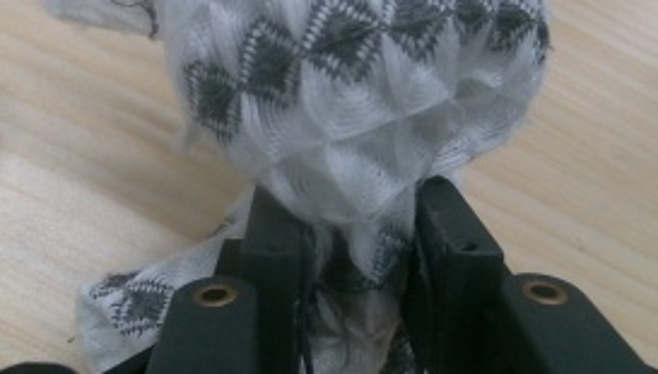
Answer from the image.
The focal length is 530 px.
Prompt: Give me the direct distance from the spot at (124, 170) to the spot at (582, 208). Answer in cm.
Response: 15 centimeters

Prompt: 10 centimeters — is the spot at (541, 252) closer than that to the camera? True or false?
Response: False.

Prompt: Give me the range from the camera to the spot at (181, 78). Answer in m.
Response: The camera is 0.07 meters from the spot at (181, 78).

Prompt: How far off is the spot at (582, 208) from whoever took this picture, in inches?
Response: Its depth is about 7 inches.

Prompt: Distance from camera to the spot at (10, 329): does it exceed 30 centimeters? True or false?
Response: False.

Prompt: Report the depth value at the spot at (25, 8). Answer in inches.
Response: About 6 inches.

